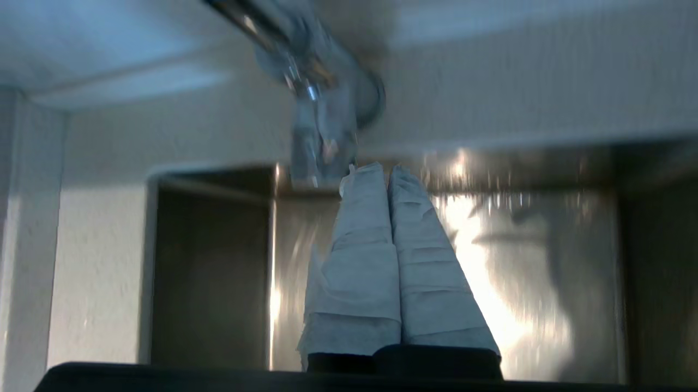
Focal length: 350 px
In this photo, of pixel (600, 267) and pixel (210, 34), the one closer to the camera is pixel (210, 34).
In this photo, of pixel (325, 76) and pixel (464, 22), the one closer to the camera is pixel (325, 76).
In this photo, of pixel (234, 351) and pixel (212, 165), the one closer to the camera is pixel (212, 165).
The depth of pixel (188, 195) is 448 millimeters.
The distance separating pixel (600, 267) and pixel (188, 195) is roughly 507 millimeters.
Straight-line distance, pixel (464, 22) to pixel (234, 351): 490 millimeters.
